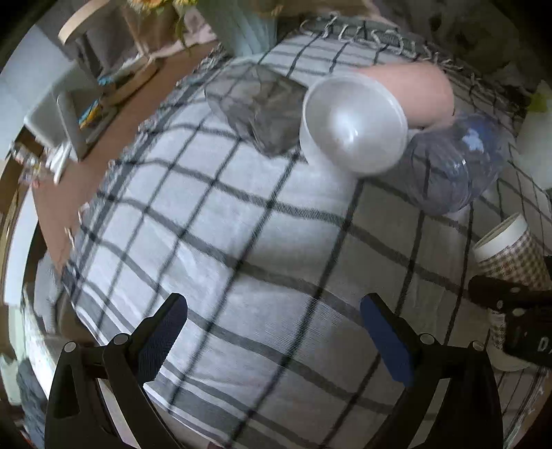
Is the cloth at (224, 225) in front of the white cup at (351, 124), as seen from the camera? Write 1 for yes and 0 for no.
0

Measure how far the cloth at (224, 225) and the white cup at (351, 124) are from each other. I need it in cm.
11.7 centimeters

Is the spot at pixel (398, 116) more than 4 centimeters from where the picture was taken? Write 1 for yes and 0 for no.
1

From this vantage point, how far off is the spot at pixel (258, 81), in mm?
143 millimeters

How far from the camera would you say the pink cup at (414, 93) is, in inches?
4.6 inches

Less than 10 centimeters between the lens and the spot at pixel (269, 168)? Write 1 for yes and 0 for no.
0

